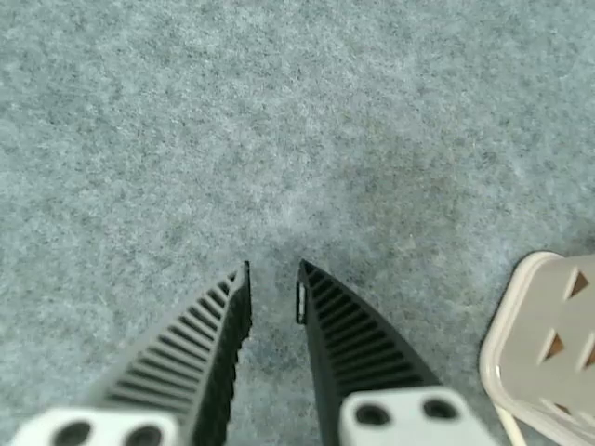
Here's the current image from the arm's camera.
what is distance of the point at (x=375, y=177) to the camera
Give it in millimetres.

165 millimeters

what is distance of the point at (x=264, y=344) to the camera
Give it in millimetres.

150 millimeters

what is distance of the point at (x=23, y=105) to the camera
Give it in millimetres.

146 millimeters

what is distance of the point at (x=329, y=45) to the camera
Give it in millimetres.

168 millimeters

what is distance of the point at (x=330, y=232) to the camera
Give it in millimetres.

159 millimeters

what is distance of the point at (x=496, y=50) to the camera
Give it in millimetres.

181 millimeters

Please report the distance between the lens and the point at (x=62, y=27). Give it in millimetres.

151 millimeters

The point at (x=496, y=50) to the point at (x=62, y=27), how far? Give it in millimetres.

173 millimeters

